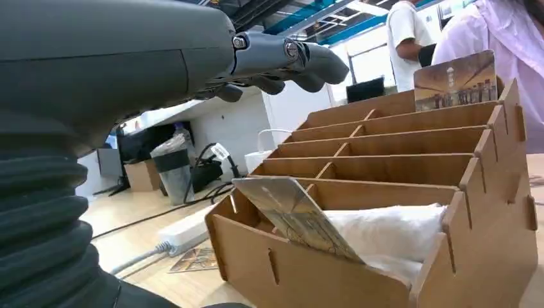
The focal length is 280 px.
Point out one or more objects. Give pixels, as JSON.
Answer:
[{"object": "card", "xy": [291, 217]}]

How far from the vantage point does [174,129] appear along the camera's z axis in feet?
3.247

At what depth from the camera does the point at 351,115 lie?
0.897 feet
